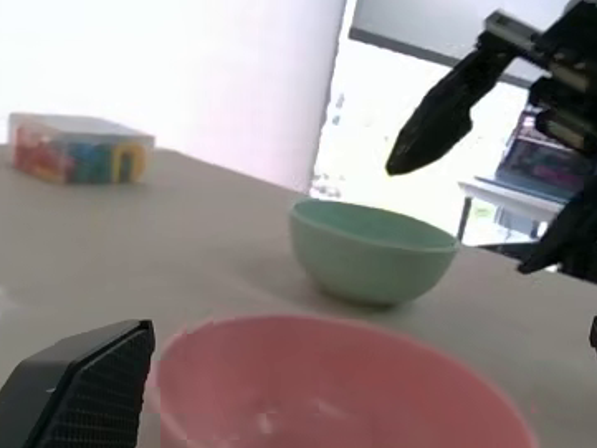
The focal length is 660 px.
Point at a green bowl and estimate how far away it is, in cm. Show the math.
Position in the image: (372, 250)
Opposite edges: (290, 236), (443, 274)
Size in pixels = √((443 - 290)² + (274 - 236)²) = 158 px
Real size ≈ 11.4 cm
Depth = focal length × real size / size in pixels = 660 × 11.4 / 158 = 47.6 cm
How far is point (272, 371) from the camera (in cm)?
29.4
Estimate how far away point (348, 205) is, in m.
0.567
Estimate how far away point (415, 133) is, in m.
0.334
